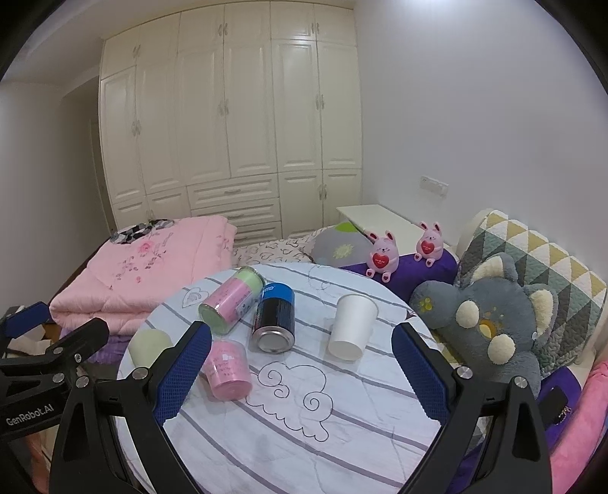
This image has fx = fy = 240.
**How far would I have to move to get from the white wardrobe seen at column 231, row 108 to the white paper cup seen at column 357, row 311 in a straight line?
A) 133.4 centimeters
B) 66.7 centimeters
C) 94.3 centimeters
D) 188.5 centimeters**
D

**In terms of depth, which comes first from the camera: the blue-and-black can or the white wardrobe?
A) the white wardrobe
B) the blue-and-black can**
B

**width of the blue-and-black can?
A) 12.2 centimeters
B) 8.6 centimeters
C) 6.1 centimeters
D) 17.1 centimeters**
C

